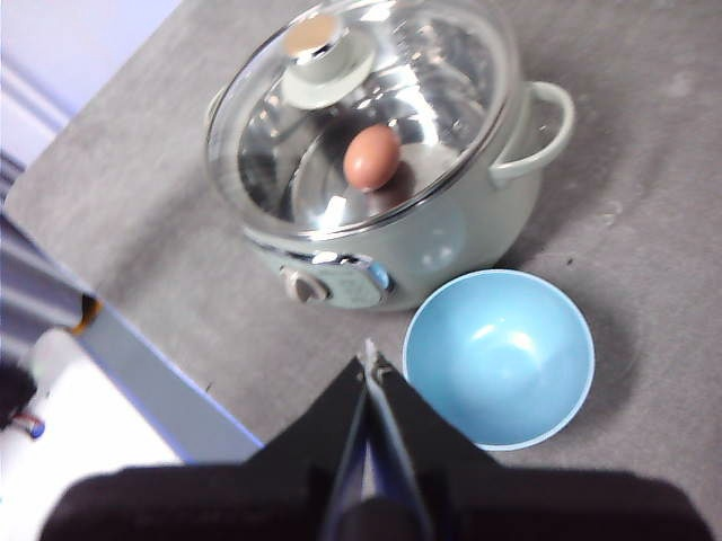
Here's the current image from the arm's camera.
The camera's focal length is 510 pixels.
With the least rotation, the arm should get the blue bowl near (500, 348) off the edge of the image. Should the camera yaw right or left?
Left
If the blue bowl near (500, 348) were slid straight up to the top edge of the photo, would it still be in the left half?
No
